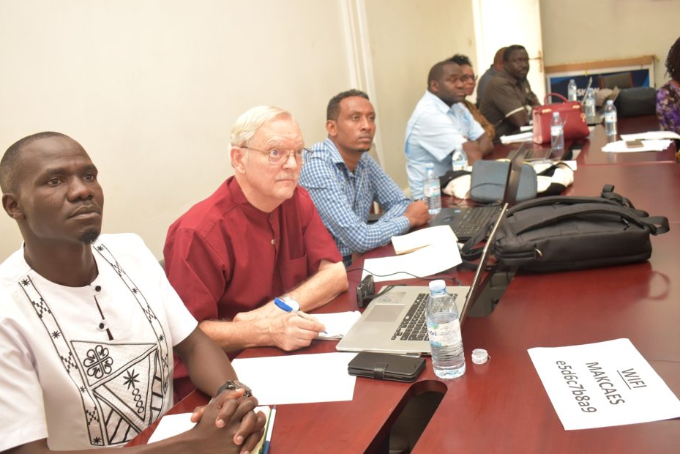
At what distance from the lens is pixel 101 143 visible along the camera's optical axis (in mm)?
2430

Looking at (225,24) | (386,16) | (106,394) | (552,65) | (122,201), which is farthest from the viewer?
(552,65)

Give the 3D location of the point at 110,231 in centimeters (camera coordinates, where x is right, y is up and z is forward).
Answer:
(-92, -2, 246)

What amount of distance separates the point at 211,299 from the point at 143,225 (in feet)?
3.29

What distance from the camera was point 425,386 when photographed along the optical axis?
1.34 meters

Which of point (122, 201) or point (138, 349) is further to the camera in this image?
point (122, 201)

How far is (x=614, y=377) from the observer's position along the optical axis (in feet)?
4.10

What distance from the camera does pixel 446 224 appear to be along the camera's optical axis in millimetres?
2505

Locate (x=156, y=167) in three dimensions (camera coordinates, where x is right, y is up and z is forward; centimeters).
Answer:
(-81, 26, 272)

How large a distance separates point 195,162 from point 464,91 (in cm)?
225

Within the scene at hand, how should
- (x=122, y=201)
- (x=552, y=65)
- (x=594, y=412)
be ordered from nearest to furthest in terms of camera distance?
(x=594, y=412)
(x=122, y=201)
(x=552, y=65)

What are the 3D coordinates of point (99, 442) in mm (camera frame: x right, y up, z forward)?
(-534, -480, 1367)

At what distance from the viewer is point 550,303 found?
1.66m

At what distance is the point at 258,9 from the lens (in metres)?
3.44

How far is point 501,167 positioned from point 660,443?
6.30 feet

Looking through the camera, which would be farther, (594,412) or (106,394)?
(106,394)

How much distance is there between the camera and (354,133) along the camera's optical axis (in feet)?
9.53

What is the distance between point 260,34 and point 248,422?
2.74 metres

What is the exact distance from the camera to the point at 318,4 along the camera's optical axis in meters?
4.12

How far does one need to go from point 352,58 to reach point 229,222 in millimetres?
2959

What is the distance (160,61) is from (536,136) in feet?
8.54

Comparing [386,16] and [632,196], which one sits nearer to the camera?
[632,196]

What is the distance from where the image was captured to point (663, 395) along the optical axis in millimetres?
1168
